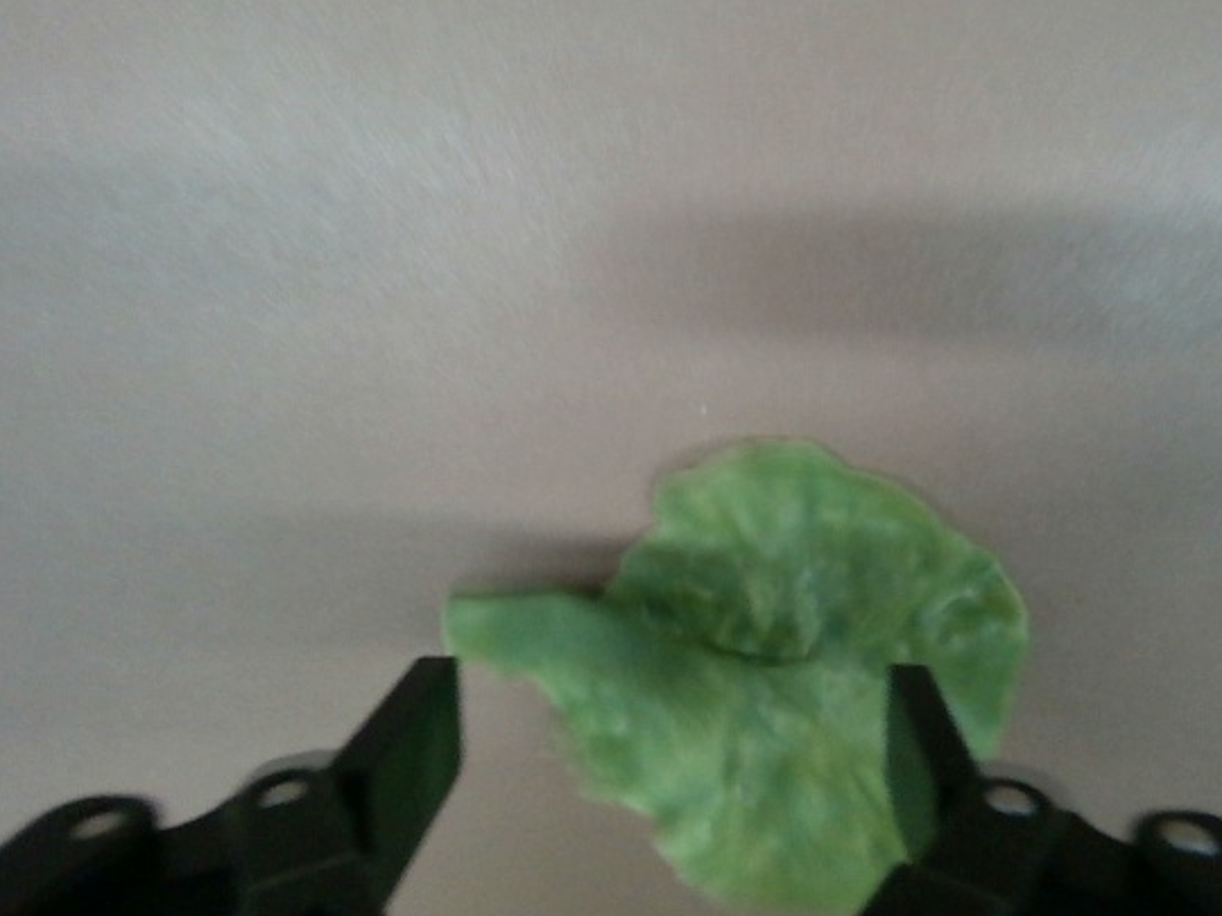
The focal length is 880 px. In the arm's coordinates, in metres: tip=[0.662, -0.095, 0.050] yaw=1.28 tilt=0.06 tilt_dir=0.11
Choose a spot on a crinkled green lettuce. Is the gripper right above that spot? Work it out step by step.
Crinkled green lettuce: pixel (718, 684)
Spot straight below the gripper: (681, 612)
Offset right in the image ≈ 0.009 m
Offset up in the image ≈ -0.018 m
Image right, in the arm's axes = (cos(yaw), sin(yaw)) = (cos(1.28), sin(1.28)) = (0.287, 0.958)
Image up, in the arm's axes = (-sin(yaw), cos(yaw)) = (-0.958, 0.287)
Move = offset right × image right + offset up × image up = 0.009 × (0.287, 0.958) + (-0.018) × (-0.958, 0.287) = (0.020, 0.003) m
New position = tip + move = (0.662, -0.095) + (0.020, 0.003) = (0.682, -0.092) m
Distance to move = √(0.020² + 0.003²) = 0.02022 m
Lined up (within 0.02 m)? 0.02022 ≥ 0.02, so no
